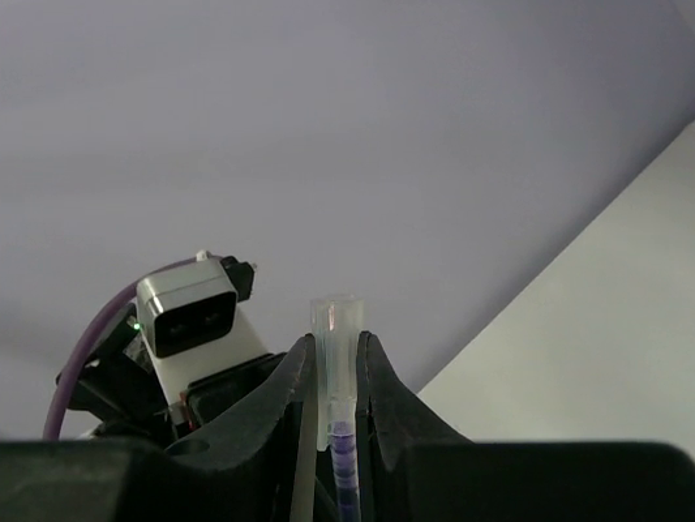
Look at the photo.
Range to pixel (38, 176)? A rough figure will do.
Answer:
23 inches
how far between pixel (694, 112) and pixel (262, 324)
A rough figure will do.
Answer:
25 inches
So which is further, pixel (262, 324) or pixel (103, 358)?
Answer:
pixel (262, 324)
how far away is pixel (374, 114) from the camera in this shot
A rough figure will do.
Answer:
25 inches
How far from the camera would you say pixel (257, 366) is? A rough figure will do.
Answer:
11 inches
I'd like to know which is nearer the camera: pixel (643, 339) or pixel (694, 112).
Answer:
pixel (643, 339)
